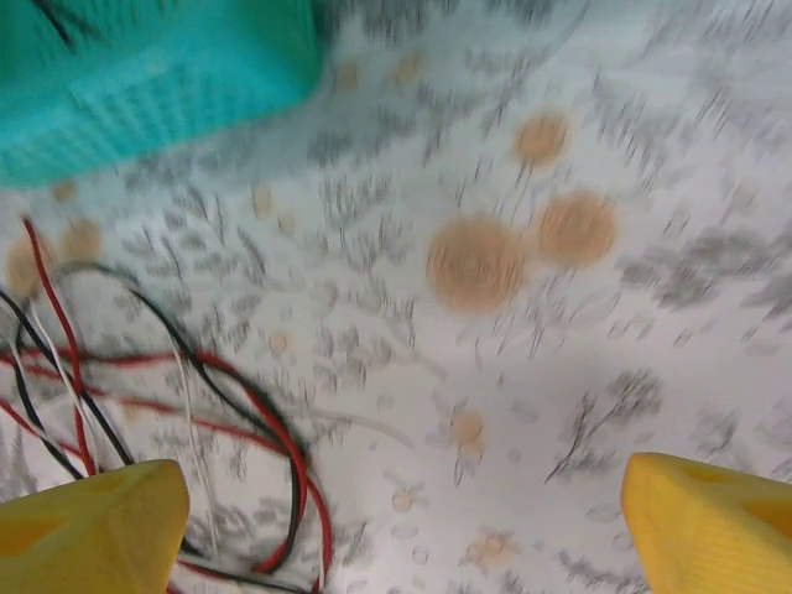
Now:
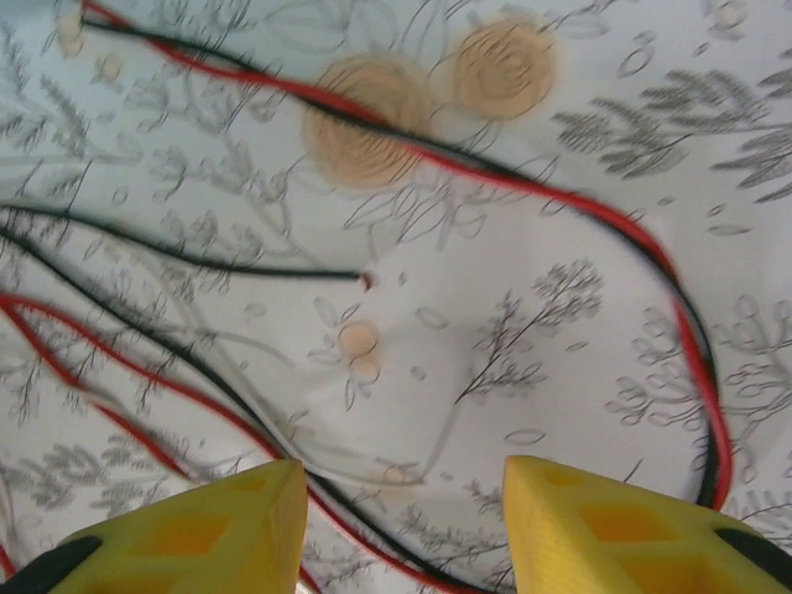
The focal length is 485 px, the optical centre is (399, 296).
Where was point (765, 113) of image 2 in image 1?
[776, 267]
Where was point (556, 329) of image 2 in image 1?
[625, 425]
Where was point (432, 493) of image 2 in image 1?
[526, 560]
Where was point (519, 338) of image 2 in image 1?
[595, 431]
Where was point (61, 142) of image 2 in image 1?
[248, 276]
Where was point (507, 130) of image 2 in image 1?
[581, 273]
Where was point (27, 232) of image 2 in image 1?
[215, 336]
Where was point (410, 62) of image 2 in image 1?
[507, 225]
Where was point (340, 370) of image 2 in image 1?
[451, 453]
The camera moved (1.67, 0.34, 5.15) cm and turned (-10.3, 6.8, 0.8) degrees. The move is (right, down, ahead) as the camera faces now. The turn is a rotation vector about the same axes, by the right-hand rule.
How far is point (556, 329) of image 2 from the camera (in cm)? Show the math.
Same point in image 1: (625, 425)
Lens distortion: small
Corrected for the turn = (625, 425) rotated by (10.3, -6.8, -0.8) degrees = (554, 329)
Parallax in x = 554 − 556 = -2 px, too small to triangulate
Estimated depth ≈ 13.9 cm
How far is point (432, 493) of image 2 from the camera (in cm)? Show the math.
Same point in image 1: (526, 560)
Lens distortion: small
Corrected for the turn = (526, 560) rotated by (10.3, -6.8, -0.8) degrees = (462, 450)
Parallax in y = 450 − 493 = -43 px
Pixels from centre = 450 − 296 = 154 px
Depth = (focal length × move down − pixels from centre × move ahead) / parallax = (485 × 0.34 − 154 × 5.15) / (-43) = (164.9 − 793.1) / (-43) = -628.2 / (-43) = 14.6 cm
